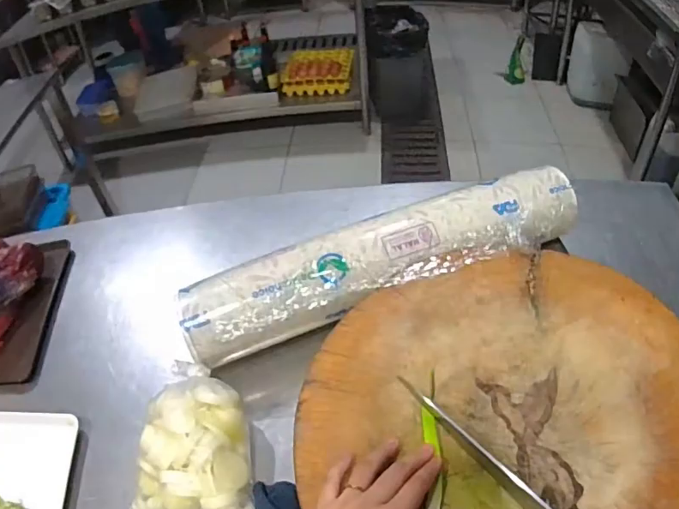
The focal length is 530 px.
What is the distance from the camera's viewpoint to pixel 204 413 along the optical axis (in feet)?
1.482

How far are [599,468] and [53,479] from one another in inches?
20.76

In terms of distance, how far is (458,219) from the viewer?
0.547m

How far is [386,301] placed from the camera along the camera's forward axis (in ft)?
1.601

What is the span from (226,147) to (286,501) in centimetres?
180.0

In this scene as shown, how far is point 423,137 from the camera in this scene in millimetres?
2038

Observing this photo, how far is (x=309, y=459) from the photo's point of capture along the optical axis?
0.392m

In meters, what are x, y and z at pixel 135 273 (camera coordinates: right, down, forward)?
(-0.274, 0.018, 0.675)

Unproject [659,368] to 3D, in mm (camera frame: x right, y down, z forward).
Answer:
(289, 94, 407)

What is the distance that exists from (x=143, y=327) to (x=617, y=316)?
1.748ft

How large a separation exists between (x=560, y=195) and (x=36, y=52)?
2.716 m

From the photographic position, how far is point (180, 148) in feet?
6.698

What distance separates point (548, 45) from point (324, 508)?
2.448m

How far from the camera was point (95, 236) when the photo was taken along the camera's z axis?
71.2 cm

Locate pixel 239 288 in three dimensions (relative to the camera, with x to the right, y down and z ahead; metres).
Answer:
(-0.098, 0.032, 0.513)

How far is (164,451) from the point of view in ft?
1.427

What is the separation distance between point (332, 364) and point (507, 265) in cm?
20.1

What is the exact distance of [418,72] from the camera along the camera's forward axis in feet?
6.775
